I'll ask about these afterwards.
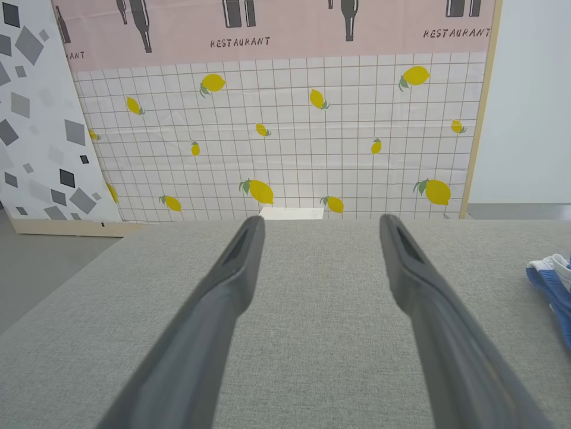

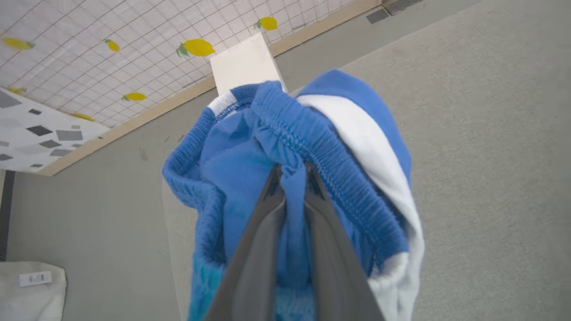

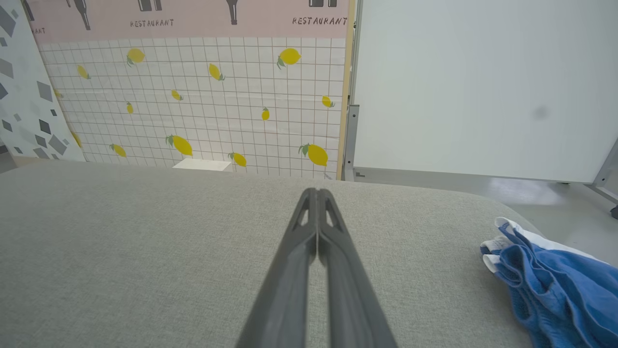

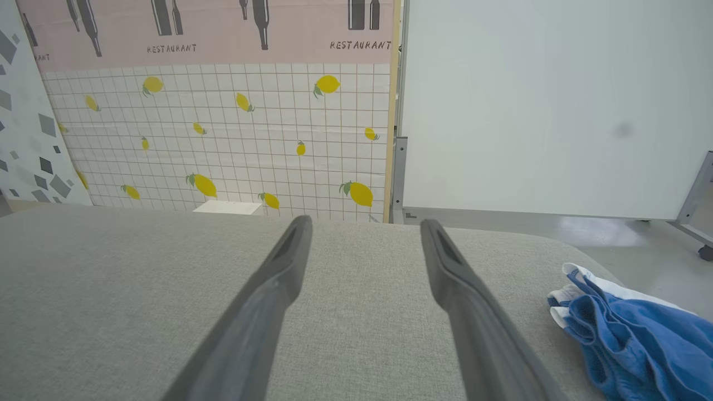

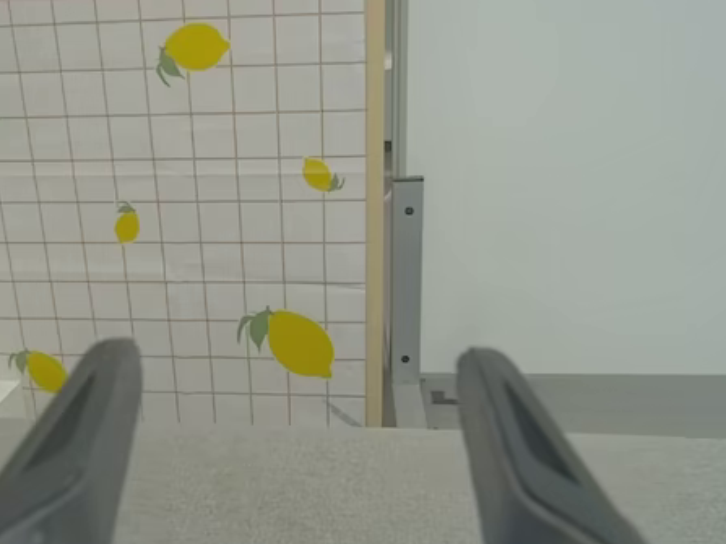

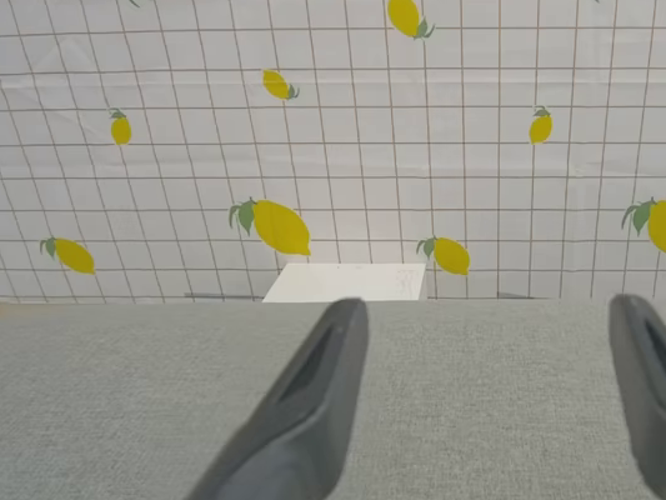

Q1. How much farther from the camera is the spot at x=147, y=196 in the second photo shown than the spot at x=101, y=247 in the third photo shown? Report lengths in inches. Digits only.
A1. 25.5

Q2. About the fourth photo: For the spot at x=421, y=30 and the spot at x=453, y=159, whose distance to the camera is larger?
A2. spot at x=453, y=159

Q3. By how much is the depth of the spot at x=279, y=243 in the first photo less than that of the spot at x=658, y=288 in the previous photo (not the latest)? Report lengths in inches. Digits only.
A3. 29.2

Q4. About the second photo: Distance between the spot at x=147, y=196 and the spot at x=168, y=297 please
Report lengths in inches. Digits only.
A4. 16.4

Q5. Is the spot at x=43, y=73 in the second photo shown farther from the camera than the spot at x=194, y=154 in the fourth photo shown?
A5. nope

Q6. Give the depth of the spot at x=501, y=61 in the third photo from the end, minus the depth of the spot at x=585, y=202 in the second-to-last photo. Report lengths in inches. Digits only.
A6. -8.1

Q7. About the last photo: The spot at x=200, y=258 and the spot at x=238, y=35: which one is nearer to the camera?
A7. spot at x=238, y=35

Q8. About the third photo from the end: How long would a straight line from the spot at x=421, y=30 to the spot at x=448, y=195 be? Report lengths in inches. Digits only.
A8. 23.9

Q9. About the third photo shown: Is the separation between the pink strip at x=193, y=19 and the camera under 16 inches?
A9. nope

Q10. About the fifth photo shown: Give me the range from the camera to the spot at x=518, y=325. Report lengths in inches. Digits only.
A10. 46.4

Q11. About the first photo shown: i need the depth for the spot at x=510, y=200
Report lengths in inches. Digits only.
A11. 41.4

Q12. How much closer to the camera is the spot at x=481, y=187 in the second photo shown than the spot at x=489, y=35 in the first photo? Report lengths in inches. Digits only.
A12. 16.2

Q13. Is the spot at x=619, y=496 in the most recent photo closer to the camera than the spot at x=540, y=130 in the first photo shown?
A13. yep

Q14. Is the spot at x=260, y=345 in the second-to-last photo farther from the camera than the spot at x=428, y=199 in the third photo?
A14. yep

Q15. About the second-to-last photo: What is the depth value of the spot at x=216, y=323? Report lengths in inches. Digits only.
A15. 39.1

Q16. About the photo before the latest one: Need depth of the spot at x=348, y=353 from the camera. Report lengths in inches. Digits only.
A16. 39.4

